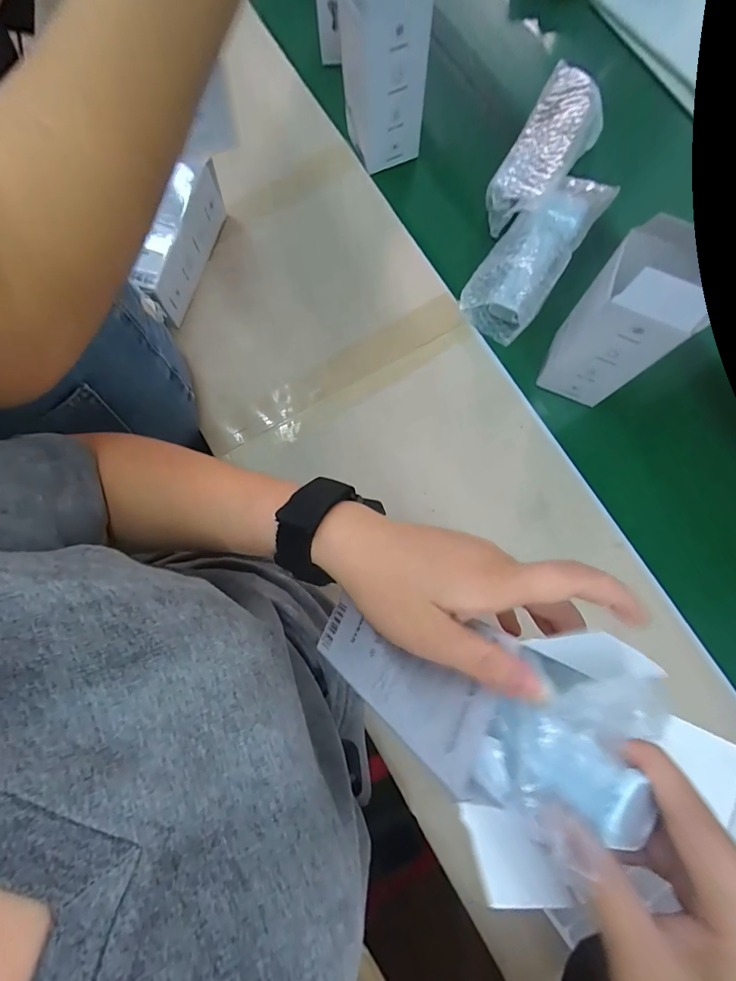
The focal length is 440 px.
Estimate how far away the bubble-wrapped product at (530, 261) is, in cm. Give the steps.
Opposite edges: (588, 179), (484, 337)
True size: about 21.3 cm
Size in the image = sqrt((588 - 484)^2 + (337 - 179)^2) = 189 px
Distance from the camera = focal length * true size / size in the image = 440 * 21.3 / 189 = 49.6 cm
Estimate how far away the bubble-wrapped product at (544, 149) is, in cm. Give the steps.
Opposite edges: (587, 73), (493, 239)
True size: about 22.1 cm
Size in the image = sqrt((587 - 493)^2 + (239 - 73)^2) = 191 px
Distance from the camera = focal length * true size / size in the image = 440 * 22.1 / 191 = 50.9 cm
